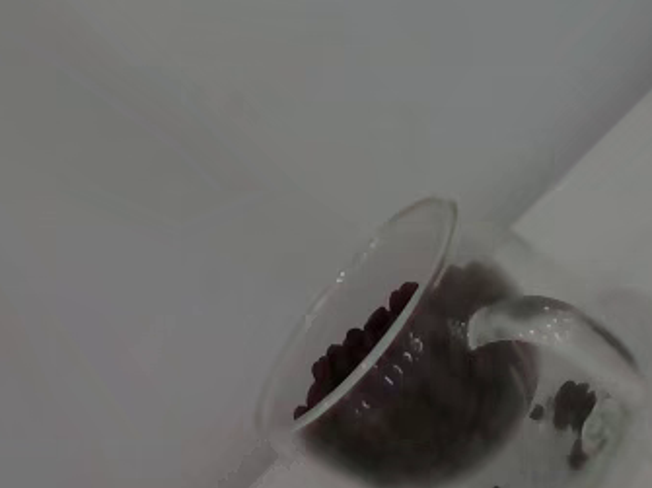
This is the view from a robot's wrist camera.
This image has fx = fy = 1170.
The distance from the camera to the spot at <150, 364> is 21.5 in.
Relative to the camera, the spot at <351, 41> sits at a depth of 19.4 in.
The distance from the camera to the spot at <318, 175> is 20.2 in.
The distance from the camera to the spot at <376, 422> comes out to 11.9 in.
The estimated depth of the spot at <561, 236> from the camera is 17.4 in.
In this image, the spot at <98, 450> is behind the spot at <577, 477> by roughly 9.5 in.
